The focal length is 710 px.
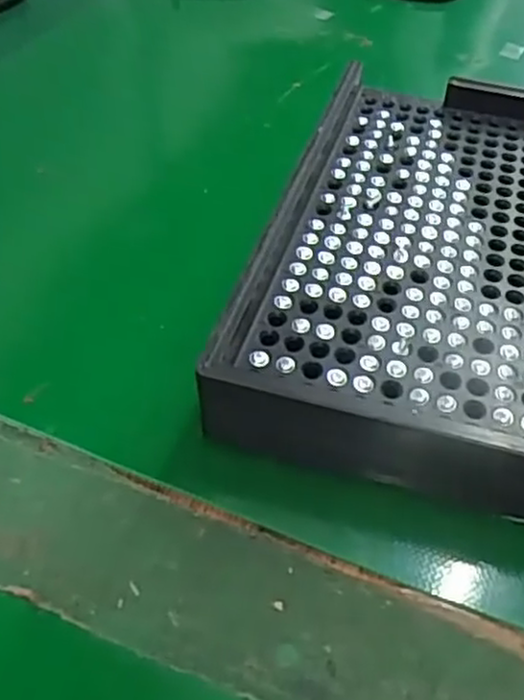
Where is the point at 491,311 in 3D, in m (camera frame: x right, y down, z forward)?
(0.056, -0.009, 0.168)

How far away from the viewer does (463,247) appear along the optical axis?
18.3cm

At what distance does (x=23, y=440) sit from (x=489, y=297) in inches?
4.43

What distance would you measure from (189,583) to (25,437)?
51 millimetres

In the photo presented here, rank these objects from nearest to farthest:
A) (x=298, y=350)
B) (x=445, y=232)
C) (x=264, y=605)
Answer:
(x=264, y=605), (x=298, y=350), (x=445, y=232)

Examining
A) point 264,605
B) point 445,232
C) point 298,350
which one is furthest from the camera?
point 445,232

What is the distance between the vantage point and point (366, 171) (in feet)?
0.671

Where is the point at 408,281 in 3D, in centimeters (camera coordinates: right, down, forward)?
(3.7, -1.7, 17.5)

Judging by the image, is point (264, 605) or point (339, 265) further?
point (339, 265)

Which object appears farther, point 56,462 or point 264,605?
point 56,462

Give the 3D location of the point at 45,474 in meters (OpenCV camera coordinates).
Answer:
(-0.045, 0.025, 0.162)

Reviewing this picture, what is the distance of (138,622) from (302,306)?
0.073m

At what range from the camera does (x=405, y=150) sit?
211mm

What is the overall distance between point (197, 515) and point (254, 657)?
30mm

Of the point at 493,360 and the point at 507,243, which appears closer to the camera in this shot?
the point at 493,360

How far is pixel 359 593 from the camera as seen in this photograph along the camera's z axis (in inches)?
5.64

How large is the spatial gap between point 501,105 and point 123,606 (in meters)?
0.179

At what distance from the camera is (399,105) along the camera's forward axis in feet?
0.741

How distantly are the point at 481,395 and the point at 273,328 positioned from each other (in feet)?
0.160

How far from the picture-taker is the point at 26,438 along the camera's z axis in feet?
0.550

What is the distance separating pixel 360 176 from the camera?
0.203 m

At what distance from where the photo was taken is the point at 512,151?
8.23 inches

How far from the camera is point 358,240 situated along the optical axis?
18.6cm
